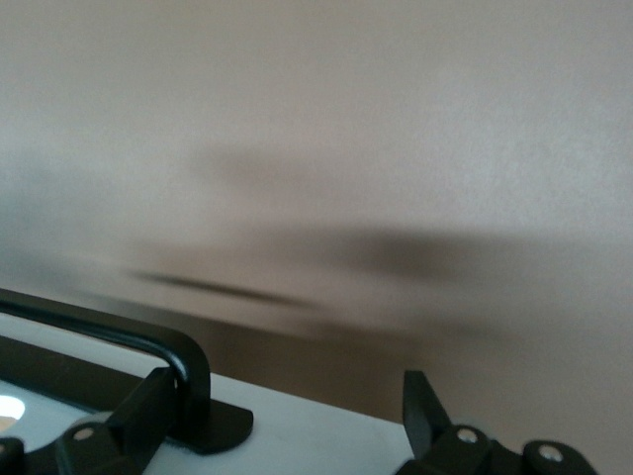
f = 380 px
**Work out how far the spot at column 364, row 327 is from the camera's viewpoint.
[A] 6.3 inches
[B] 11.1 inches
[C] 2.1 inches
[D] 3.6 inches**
B

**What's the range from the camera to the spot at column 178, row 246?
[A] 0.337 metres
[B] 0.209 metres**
A

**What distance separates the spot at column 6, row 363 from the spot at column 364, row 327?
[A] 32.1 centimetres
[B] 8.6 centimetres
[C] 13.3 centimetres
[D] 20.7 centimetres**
D

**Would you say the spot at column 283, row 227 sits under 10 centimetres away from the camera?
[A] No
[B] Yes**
A

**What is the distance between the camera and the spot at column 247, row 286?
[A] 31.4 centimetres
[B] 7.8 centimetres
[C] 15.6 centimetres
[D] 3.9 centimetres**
A

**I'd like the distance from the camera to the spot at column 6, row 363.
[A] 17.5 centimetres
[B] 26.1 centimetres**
A

